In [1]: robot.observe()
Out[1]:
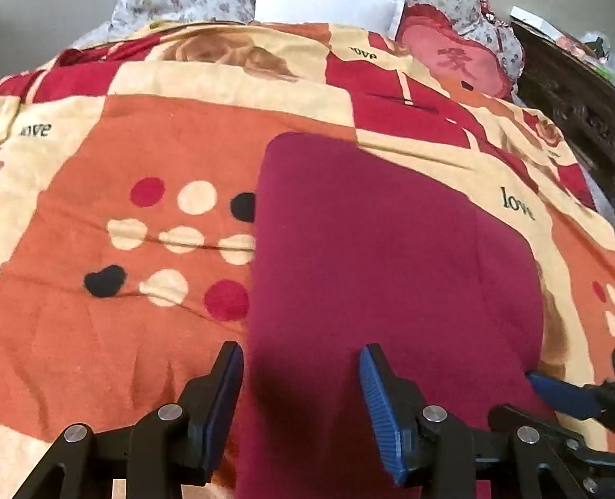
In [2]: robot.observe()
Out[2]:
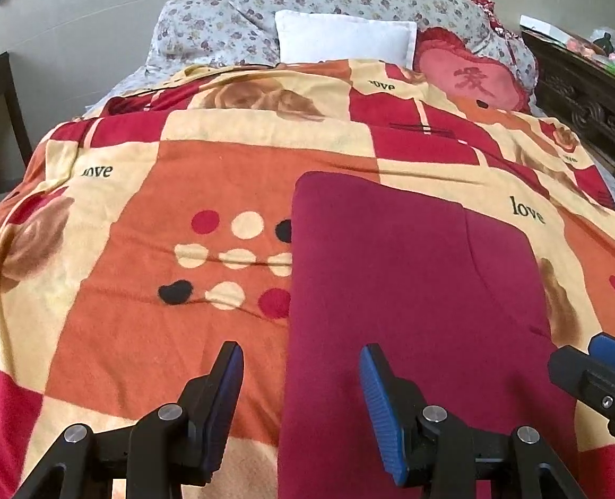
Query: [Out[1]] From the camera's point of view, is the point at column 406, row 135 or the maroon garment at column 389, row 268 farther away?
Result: The point at column 406, row 135.
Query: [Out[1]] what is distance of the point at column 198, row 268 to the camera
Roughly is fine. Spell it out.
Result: Twenty centimetres.
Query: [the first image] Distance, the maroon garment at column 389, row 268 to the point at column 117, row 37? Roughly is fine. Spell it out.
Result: Ninety centimetres.
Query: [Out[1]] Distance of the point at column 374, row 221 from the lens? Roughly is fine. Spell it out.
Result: Seventeen centimetres.
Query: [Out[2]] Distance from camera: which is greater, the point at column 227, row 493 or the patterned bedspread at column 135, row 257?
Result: The patterned bedspread at column 135, row 257.
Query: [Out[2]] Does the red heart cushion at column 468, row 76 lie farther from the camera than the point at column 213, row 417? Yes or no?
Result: Yes.
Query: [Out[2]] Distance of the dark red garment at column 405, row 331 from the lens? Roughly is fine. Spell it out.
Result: Seventeen centimetres.
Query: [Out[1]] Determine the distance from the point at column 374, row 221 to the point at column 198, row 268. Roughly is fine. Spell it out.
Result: Eleven centimetres.
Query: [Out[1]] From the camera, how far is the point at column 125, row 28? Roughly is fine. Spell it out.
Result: Sixty-five centimetres.
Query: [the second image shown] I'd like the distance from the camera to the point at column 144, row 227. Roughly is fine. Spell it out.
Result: Twenty-eight centimetres.
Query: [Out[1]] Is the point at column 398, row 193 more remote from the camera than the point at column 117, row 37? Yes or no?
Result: No.
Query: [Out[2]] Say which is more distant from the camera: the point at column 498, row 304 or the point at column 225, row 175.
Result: The point at column 225, row 175.
